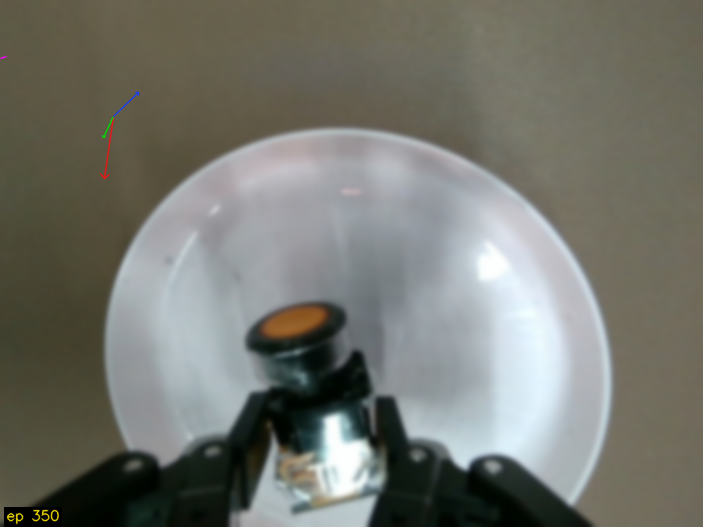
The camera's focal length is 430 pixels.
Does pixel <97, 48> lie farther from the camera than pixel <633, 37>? Yes.
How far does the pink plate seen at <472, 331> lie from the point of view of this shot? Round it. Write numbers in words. Sixteen centimetres.
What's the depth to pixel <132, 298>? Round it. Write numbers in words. Sixteen centimetres.
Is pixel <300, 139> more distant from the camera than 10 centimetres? Yes.
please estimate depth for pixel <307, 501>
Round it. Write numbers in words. Fourteen centimetres.
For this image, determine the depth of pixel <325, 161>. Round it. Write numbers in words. Fifteen centimetres.
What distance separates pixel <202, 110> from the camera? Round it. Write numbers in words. Sixteen centimetres.
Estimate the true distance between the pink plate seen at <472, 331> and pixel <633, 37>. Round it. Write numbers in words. Eleven centimetres.
